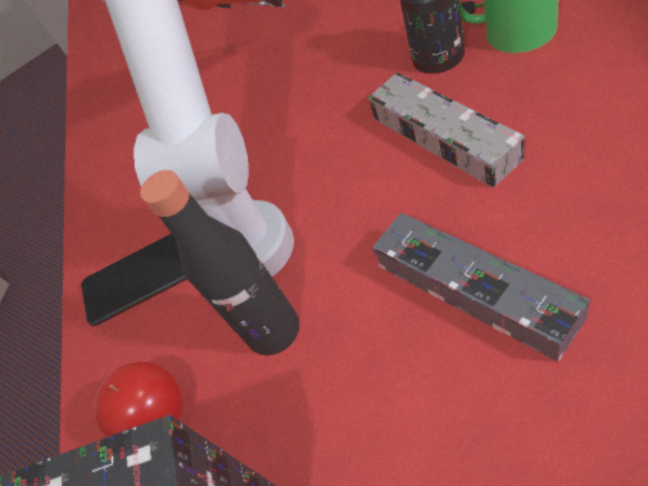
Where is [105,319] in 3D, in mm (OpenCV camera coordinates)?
(-250, 88, 677)

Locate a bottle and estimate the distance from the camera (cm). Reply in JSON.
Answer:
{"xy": [431, 10], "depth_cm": 68.4}

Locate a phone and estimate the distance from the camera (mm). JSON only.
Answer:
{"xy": [132, 280], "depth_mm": 693}

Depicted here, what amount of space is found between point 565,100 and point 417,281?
0.276 m

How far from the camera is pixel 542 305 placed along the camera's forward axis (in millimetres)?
502

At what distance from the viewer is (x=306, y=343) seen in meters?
0.590

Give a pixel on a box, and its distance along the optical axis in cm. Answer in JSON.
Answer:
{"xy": [483, 285], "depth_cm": 52.9}

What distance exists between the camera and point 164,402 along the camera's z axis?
535 millimetres

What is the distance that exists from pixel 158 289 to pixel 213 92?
32.8 centimetres

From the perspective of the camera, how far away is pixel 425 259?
0.561 m

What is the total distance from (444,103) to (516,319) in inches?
10.87

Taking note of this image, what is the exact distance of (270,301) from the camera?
0.538 meters

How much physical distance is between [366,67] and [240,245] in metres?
0.405

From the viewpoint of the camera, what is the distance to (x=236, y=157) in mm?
557

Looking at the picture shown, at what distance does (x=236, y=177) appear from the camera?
1.804 ft

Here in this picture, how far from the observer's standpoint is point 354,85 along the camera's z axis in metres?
0.786

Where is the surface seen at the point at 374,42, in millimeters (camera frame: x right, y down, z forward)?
(67, -268, 823)
